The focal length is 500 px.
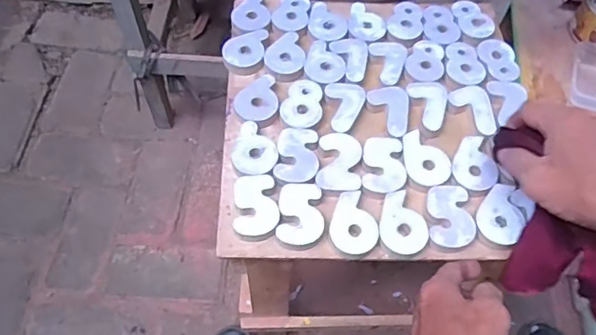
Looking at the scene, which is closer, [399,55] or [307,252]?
[307,252]

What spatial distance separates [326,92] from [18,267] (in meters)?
0.628

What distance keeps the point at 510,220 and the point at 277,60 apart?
296 millimetres

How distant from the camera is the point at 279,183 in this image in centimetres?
48.7

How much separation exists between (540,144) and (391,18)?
0.895ft

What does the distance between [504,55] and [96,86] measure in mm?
808

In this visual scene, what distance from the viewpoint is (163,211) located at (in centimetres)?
88.7

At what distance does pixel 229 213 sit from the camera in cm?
48.2

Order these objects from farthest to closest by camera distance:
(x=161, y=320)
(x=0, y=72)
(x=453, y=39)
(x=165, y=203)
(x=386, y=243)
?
(x=0, y=72) → (x=165, y=203) → (x=161, y=320) → (x=453, y=39) → (x=386, y=243)

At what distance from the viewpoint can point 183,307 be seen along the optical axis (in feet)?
2.591

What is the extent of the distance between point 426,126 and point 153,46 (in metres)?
0.489

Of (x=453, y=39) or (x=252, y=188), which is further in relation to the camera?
(x=453, y=39)

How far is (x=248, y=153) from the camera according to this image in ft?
1.648

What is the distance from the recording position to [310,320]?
0.656m

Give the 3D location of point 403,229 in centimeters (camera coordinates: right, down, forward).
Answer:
(9.8, 5.7, 46.6)

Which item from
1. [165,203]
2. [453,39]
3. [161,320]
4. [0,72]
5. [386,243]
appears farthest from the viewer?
[0,72]

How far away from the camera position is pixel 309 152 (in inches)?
19.95

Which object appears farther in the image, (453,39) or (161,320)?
(161,320)

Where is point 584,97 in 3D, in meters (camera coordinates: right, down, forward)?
(0.417, -0.102, 0.733)

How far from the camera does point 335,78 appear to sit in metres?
0.557

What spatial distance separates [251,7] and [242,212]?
10.66 inches

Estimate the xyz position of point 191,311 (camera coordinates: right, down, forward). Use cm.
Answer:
(-16.6, 22.4, 78.4)

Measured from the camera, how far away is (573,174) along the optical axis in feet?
1.192
